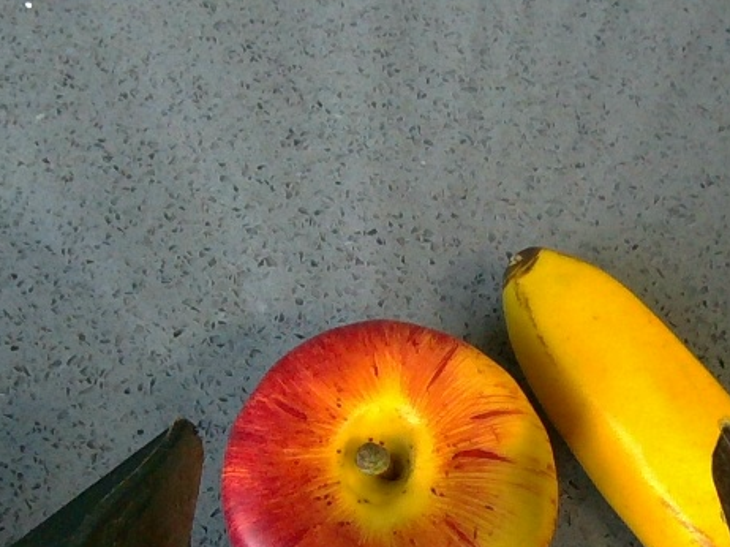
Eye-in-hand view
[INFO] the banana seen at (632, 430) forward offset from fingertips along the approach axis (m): 0.04
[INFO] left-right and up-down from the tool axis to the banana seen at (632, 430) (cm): 5 to the right / 3 down
